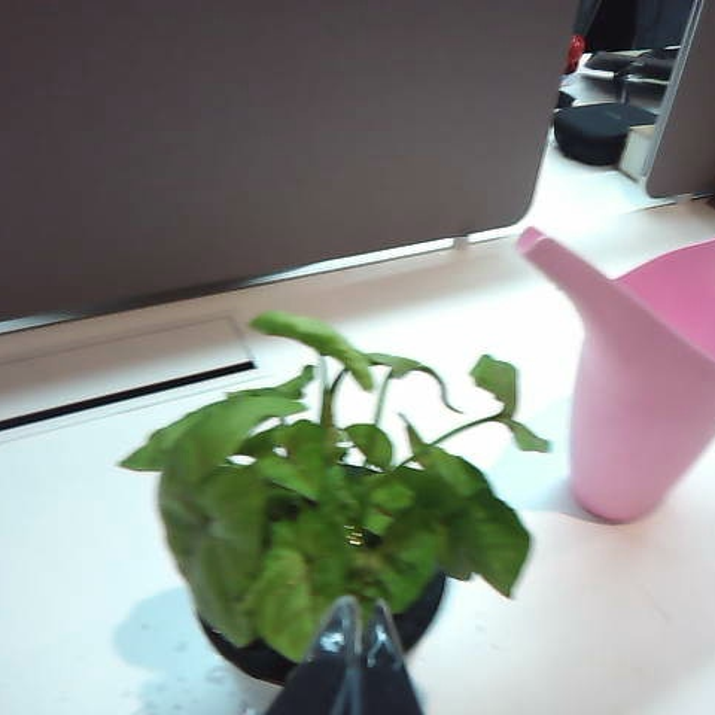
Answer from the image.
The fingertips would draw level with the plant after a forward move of 15.1 centimetres.
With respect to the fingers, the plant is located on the left.
